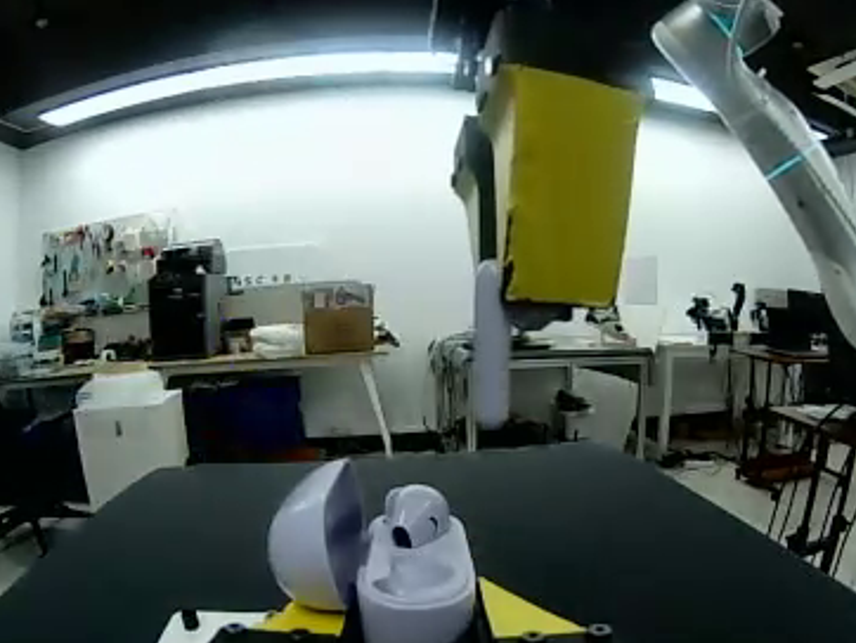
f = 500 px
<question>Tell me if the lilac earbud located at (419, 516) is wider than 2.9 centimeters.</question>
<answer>No</answer>
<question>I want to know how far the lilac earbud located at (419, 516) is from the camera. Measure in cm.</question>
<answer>11</answer>
